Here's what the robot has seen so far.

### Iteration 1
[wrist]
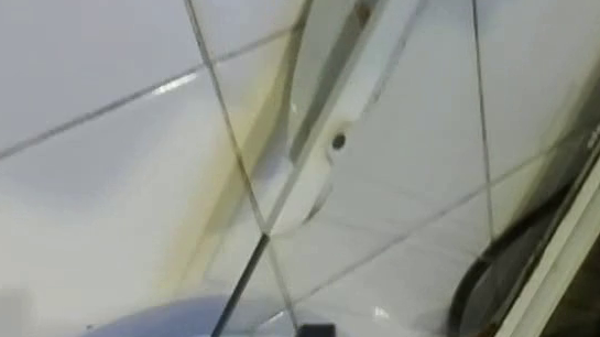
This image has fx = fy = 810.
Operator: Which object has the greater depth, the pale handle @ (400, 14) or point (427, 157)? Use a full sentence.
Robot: Of the pair the pale handle @ (400, 14) and point (427, 157), the one farther out is point (427, 157).
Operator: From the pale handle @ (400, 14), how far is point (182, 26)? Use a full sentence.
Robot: A string stretched from the pale handle @ (400, 14) to point (182, 26) would measure 67 millimeters.

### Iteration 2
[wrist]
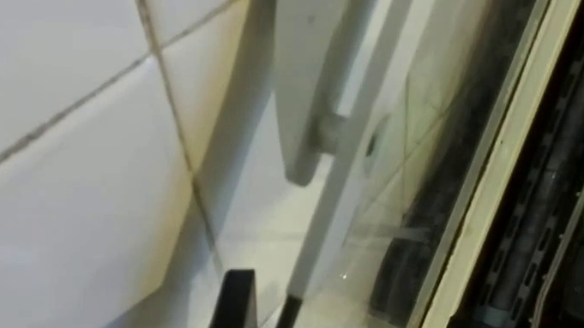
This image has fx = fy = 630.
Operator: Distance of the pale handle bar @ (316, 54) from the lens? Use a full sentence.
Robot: The pale handle bar @ (316, 54) appears at a camera distance of 146 millimeters.
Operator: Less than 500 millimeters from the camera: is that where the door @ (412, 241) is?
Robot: Yes.
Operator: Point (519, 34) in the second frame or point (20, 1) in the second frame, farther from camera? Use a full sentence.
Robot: Of the two, point (519, 34) in the second frame and point (20, 1) in the second frame, the farther is point (519, 34) in the second frame.
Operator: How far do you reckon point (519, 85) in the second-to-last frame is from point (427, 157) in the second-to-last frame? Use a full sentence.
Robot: In the real scene, point (519, 85) in the second-to-last frame and point (427, 157) in the second-to-last frame are separated by 55 millimeters, point to point.
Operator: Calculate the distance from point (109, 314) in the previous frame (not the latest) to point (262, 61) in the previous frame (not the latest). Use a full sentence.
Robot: The segment joining point (109, 314) in the previous frame (not the latest) and point (262, 61) in the previous frame (not the latest) has a length of 103 millimeters.
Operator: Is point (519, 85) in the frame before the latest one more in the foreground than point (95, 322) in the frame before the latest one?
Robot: No.
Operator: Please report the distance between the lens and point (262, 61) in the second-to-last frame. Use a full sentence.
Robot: The depth of point (262, 61) in the second-to-last frame is 281 millimeters.
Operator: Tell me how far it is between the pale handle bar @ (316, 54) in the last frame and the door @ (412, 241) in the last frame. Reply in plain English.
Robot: Straight-line distance, the pale handle bar @ (316, 54) in the last frame to the door @ (412, 241) in the last frame: 190 millimeters.
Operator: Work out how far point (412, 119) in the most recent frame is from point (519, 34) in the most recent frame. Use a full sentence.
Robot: The segment joining point (412, 119) in the most recent frame and point (519, 34) in the most recent frame has a length of 100 millimeters.
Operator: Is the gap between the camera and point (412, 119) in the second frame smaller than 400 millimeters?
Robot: Yes.
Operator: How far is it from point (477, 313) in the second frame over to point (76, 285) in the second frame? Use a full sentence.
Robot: Measured in 3D, the distance from point (477, 313) in the second frame to point (76, 285) in the second frame is 298 millimeters.
